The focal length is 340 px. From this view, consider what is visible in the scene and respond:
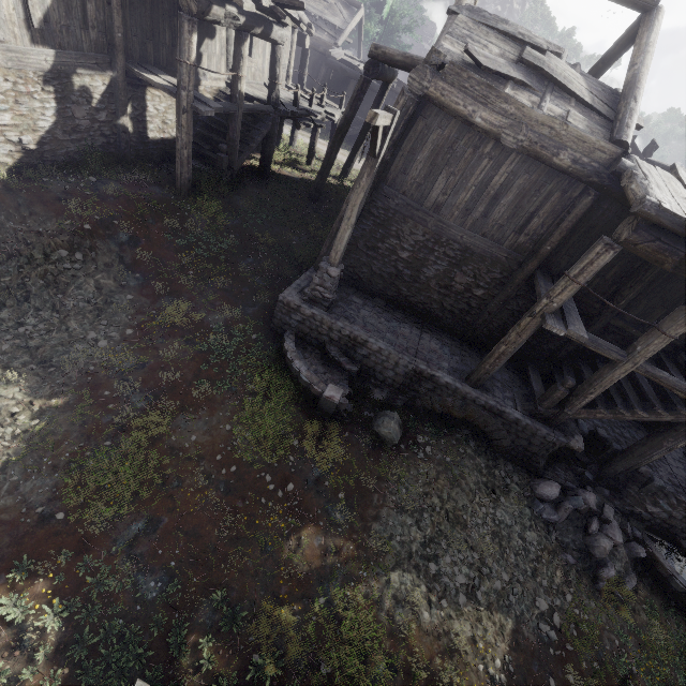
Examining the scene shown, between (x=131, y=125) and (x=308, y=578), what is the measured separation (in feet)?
43.2

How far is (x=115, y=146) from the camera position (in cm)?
1038

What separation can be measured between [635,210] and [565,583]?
8.19m

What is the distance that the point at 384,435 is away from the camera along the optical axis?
8.55 metres

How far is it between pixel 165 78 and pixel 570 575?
16832 mm

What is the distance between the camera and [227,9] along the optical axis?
29.6 ft

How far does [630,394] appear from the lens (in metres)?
8.67

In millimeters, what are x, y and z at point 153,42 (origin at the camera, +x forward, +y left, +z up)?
(9953, 5490, 8725)

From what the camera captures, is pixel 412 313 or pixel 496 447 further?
pixel 412 313

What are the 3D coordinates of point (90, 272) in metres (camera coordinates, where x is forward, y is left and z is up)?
(8.62, 6.35, 1.77)

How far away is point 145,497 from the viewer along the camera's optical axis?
248 inches

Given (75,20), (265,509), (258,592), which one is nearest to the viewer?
(258,592)

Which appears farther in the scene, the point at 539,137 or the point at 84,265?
the point at 84,265

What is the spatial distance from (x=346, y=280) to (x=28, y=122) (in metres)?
8.72

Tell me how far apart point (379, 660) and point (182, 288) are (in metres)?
9.51

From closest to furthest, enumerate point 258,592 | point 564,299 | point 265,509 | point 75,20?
point 258,592 < point 265,509 < point 564,299 < point 75,20

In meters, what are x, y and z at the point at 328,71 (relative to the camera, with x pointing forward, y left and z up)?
(26.27, 1.11, 20.81)

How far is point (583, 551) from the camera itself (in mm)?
8375

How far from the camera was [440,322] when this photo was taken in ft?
36.2

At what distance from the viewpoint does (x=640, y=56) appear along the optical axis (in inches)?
331

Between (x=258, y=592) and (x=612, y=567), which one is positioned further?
(x=612, y=567)

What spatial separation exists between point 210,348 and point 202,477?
10.7ft

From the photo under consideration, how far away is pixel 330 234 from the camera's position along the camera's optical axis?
10109mm
